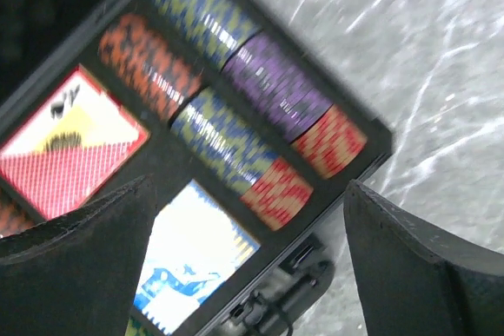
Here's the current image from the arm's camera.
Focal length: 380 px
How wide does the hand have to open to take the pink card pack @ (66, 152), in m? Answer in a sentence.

The estimated width of the pink card pack @ (66, 152) is 0.065 metres.

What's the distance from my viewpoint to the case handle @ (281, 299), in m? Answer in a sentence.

The depth of the case handle @ (281, 299) is 0.297 metres.

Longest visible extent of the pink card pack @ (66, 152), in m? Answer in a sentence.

The physical length of the pink card pack @ (66, 152) comes to roughly 0.093 metres.

